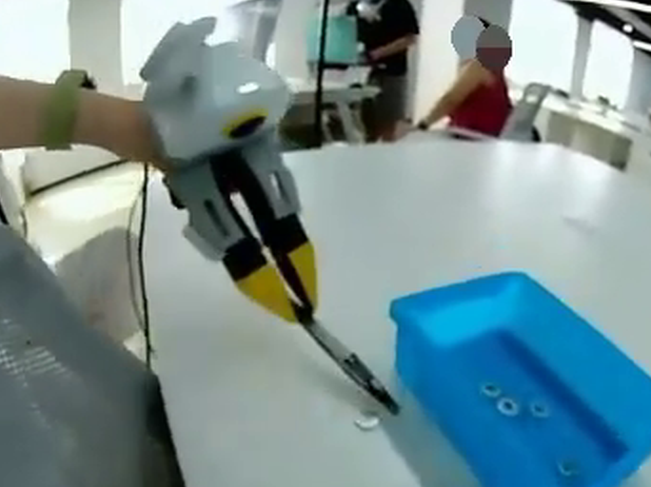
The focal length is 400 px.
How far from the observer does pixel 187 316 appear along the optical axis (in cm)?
31.9

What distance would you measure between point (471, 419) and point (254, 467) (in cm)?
12.4

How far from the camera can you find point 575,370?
0.247 m

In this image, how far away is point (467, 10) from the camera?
326.9 cm

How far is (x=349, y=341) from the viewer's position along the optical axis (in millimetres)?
292

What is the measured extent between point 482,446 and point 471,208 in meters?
0.417

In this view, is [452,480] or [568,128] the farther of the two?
[568,128]

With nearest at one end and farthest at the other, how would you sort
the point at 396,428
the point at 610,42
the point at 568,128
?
1. the point at 396,428
2. the point at 568,128
3. the point at 610,42

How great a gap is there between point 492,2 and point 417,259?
161.50 inches

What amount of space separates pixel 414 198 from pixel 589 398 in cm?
37.8

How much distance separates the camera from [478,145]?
3.100 feet

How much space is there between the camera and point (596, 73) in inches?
163.83

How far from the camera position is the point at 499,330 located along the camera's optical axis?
299 mm

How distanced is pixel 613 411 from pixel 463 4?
158.92 inches

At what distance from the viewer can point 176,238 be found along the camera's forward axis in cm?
44.6

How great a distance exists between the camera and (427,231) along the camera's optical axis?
468 millimetres

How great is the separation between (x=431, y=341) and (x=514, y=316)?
0.135 meters

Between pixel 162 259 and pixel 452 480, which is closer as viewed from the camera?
pixel 452 480

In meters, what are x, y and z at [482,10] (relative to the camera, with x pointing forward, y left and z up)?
(3.311, -1.383, 2.423)

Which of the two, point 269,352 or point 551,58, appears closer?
point 269,352

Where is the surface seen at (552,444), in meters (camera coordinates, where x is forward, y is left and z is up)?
(0.197, -0.140, -0.121)

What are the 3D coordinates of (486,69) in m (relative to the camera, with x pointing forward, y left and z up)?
(1.629, -0.683, 0.840)

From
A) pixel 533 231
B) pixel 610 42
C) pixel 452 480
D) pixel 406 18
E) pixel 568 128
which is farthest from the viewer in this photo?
pixel 610 42
